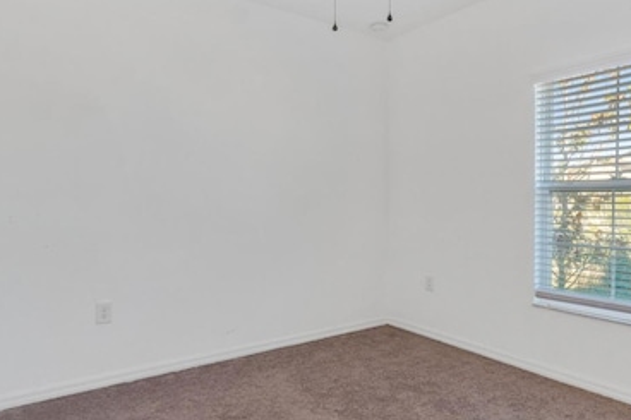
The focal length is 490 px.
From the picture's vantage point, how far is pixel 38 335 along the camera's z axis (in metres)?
2.72

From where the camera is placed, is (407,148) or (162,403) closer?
(162,403)

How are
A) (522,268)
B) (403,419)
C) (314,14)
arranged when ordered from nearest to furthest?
(403,419) < (522,268) < (314,14)

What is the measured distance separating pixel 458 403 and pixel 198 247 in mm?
1825

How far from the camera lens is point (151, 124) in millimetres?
3026

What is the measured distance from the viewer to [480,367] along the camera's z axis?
3.07 meters

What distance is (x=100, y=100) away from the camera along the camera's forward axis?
113 inches

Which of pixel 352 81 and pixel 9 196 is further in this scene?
pixel 352 81

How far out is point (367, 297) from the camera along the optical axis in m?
4.05

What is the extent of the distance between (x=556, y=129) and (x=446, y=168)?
86 cm

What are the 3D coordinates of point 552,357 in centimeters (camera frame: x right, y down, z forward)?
(144, 89, 287)

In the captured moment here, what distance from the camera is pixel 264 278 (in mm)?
3498

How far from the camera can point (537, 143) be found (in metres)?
2.95

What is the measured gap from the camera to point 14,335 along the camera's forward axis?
8.71 ft

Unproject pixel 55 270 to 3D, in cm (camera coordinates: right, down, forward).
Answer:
(-140, 32, 276)

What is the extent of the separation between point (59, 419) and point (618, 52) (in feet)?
11.2

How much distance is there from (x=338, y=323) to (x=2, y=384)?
85.6 inches

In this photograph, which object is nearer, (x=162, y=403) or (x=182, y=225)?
(x=162, y=403)

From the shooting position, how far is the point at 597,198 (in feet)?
8.78

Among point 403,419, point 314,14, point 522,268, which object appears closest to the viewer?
point 403,419

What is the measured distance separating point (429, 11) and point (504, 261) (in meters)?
1.85

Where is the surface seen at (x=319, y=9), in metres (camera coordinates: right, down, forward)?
(0.04, -1.45, 3.47)

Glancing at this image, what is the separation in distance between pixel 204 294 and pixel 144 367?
0.55m
